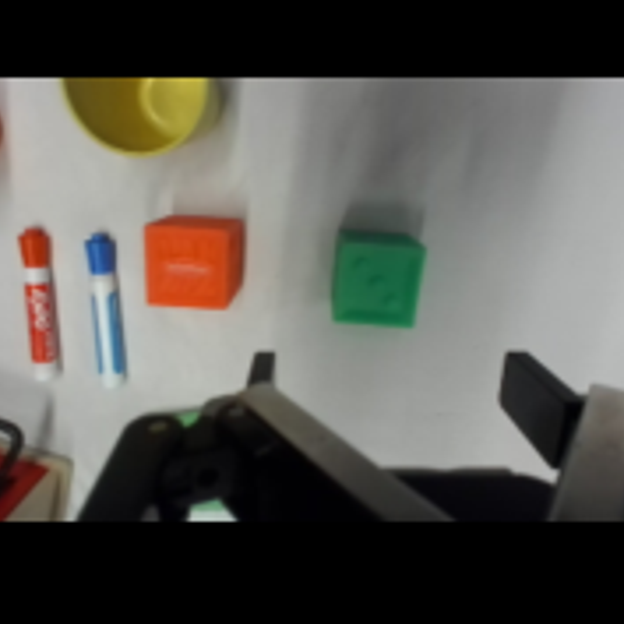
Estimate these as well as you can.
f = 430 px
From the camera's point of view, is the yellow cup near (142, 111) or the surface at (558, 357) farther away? The surface at (558, 357)
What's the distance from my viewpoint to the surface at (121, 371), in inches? Approximately 13.7 in
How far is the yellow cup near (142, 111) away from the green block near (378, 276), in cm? Approximately 19.8 cm
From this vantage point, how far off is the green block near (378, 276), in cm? Approximately 27.5 cm
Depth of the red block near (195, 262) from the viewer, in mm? Approximately 276 mm
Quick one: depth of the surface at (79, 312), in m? Approximately 0.341 m
